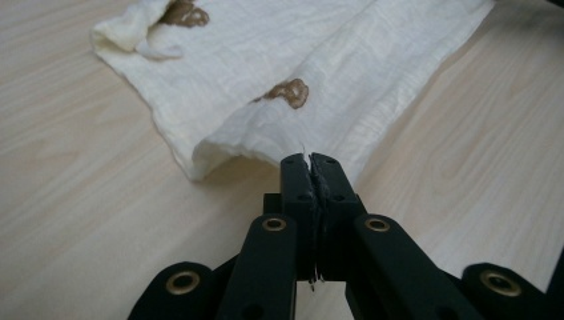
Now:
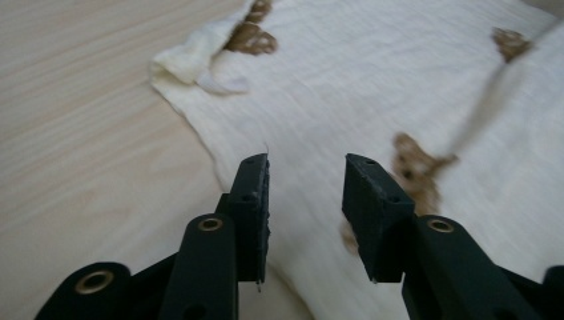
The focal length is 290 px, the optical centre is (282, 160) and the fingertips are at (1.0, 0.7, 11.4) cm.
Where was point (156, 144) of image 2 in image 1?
[100, 101]
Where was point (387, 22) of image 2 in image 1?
out of view
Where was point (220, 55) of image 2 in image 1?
[157, 27]
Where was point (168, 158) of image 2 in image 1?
[111, 111]
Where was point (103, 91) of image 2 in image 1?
[49, 60]
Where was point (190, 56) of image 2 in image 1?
[128, 26]
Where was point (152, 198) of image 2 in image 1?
[97, 142]
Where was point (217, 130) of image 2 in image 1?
[154, 86]
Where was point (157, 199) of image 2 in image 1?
[102, 143]
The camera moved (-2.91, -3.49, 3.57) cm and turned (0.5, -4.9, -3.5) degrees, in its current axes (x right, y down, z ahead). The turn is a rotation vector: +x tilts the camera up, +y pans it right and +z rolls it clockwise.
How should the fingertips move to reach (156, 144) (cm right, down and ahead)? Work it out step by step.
In image 1: (100, 101)
Lens distortion: small
Without the rotation = (100, 101) rotated by (-0.5, 4.9, 3.5) degrees = (137, 97)
Disparity in y = 97 - 144 = -47 px
Pixels from centre = 97 - 160 = -63 px
Depth = (focal length * move down - pixels from centre * move ahead) / disparity = (290 * (-3.49) - (-63) * 3.57) / (-47) = (-1012.1 - (-224.91)) / (-47) = -787.19 / (-47) = 16.7 cm
Right of the camera = (x - centre x) * depth / focal length = (156 - 282) * 16.7 / 290 = -7.3 cm
Down from the camera = (y - centre y) * depth / focal length = (144 - 160) * 16.7 / 290 = -0.9 cm
From the fingertips = (right, down, depth) - fingertips = (-7.3, -0.9, 16.7) - (1.0, 0.7, 11.4) = (-8.3, -1.6, 5.3) cm
Between the fingers? no
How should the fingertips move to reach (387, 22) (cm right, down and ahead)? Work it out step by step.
In image 1: out of view, so can't triangulate
Depth by eye ≈ 22.4 cm
Right of the camera ≈ 8.2 cm
Down from the camera ≈ -10.8 cm
From the fingertips = (right, down, depth) - fingertips = (8.2, -10.8, 22.4) - (1.0, 0.7, 11.4) = (7.2, -11.5, 11.0) cm
Between the fingers? no
